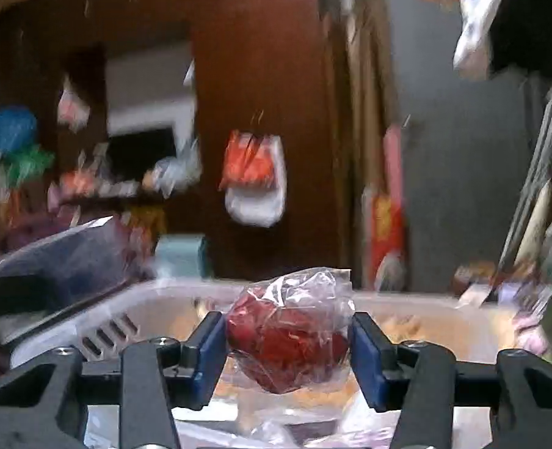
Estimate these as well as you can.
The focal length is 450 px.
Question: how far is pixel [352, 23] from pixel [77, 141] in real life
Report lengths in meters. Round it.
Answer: 2.1 meters

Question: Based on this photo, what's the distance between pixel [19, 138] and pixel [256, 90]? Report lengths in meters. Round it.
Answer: 1.8 meters

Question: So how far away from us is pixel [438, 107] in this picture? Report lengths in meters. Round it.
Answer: 2.4 meters

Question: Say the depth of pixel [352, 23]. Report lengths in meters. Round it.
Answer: 2.6 meters

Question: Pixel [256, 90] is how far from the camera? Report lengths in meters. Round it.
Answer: 2.4 meters

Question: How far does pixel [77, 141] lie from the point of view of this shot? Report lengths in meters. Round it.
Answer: 3.1 meters

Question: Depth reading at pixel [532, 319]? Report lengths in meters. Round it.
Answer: 0.9 meters

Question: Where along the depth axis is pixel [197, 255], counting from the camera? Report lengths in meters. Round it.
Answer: 2.5 meters

